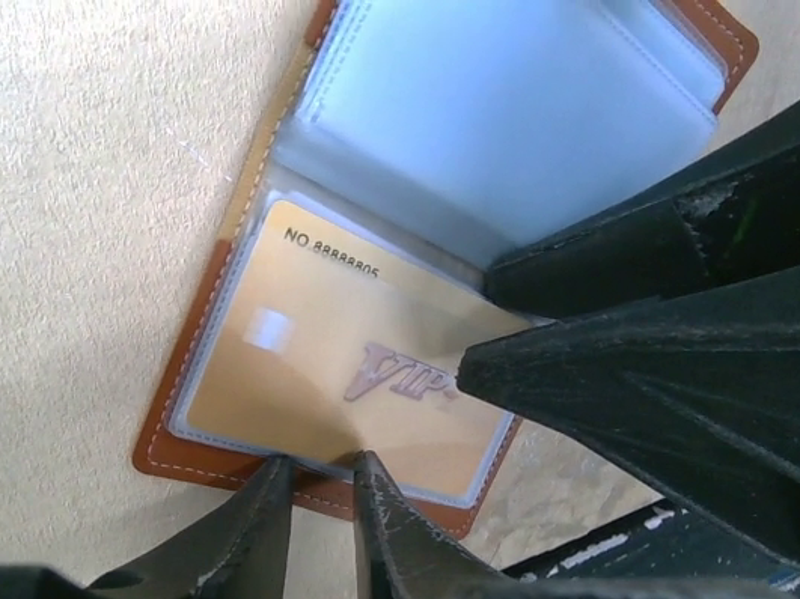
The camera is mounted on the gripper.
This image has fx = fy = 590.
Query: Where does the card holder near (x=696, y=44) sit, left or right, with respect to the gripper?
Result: right
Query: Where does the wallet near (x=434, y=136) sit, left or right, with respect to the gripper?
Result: right
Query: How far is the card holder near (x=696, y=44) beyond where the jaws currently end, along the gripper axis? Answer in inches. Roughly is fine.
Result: 3 inches
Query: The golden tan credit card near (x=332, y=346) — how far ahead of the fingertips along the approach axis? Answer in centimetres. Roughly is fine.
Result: 2 centimetres
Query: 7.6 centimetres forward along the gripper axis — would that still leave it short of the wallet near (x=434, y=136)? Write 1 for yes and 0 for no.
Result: 0
